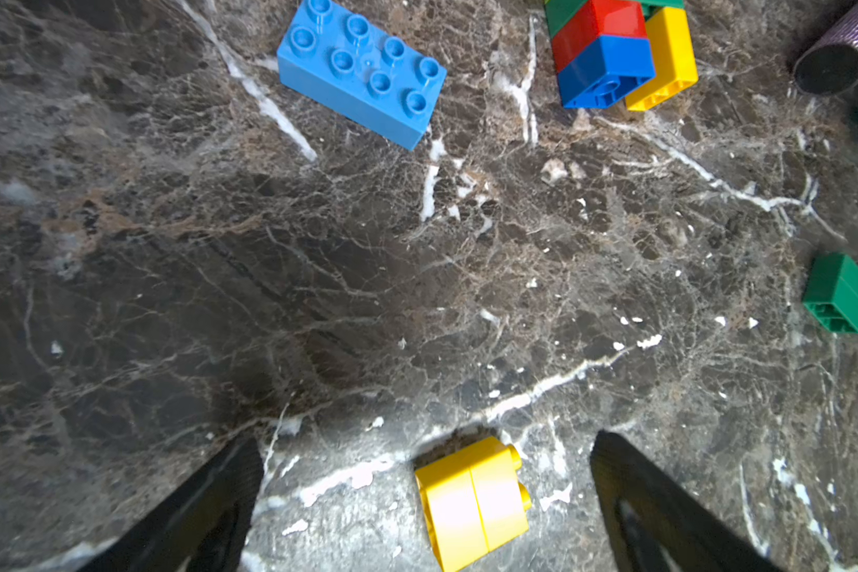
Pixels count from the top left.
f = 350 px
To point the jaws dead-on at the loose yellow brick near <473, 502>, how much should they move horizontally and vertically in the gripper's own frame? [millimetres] Right 21 millimetres / down 57 millimetres
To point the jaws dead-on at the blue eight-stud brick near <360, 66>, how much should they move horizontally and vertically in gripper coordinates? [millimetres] Left 25 millimetres / up 86 millimetres
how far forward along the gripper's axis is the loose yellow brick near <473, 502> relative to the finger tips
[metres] 0.019 metres
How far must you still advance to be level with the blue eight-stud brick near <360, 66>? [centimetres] 9.7 centimetres
